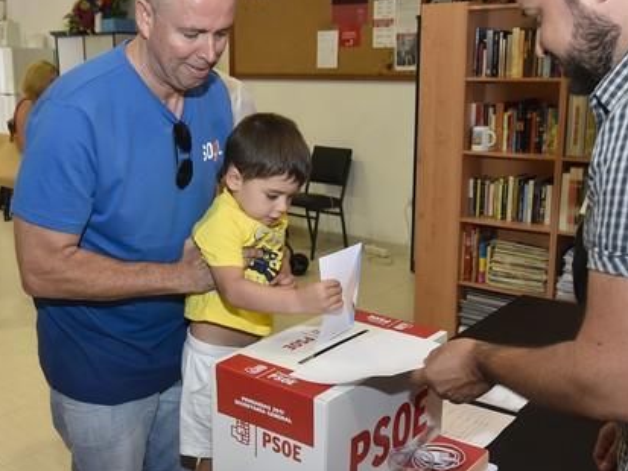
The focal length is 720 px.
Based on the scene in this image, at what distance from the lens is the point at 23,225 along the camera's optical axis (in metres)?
1.38

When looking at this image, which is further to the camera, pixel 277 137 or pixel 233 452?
pixel 277 137

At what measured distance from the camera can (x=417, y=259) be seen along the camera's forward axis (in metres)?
4.17

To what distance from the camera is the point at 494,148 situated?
3886mm

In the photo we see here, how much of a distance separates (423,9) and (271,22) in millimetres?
2815

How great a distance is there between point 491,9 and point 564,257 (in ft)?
4.46

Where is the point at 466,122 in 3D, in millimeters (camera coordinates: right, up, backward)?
(816, 607, -3869)

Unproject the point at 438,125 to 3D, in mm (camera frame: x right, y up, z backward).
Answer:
(674, 595, -3895)

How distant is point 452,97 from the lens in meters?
3.82

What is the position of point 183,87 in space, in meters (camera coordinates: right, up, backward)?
(-0.27, 0.30, -1.49)

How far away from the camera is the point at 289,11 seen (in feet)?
20.4

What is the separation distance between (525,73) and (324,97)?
2.73 meters

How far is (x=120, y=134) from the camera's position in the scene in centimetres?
143

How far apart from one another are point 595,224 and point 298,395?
49 cm

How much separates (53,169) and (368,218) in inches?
196

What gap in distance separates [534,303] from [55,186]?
1428 mm

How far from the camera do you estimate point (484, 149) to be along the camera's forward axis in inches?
152

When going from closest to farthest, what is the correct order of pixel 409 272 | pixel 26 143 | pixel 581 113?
pixel 26 143 < pixel 581 113 < pixel 409 272

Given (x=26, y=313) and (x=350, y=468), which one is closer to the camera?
(x=350, y=468)

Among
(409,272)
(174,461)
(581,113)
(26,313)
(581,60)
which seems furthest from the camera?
(409,272)

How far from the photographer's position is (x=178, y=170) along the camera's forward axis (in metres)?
1.53

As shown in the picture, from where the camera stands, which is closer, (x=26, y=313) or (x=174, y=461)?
(x=174, y=461)

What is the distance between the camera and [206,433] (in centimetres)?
157
